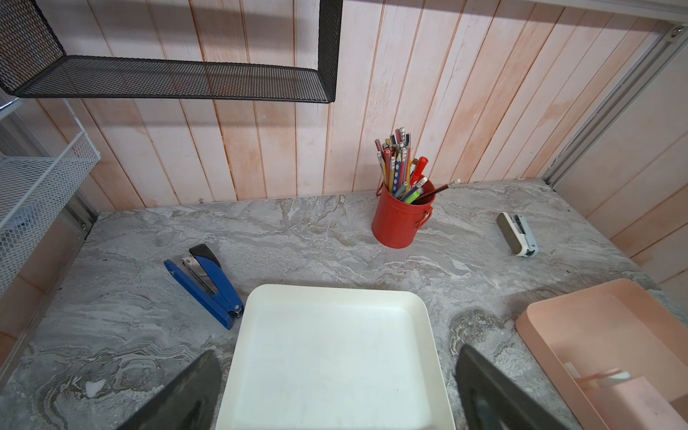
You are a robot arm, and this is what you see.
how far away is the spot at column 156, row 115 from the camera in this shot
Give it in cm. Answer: 40.6 cm
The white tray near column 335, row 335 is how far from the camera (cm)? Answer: 35.8 cm
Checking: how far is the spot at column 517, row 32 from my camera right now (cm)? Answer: 44.1 cm
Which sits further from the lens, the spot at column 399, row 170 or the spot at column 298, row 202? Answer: the spot at column 298, row 202
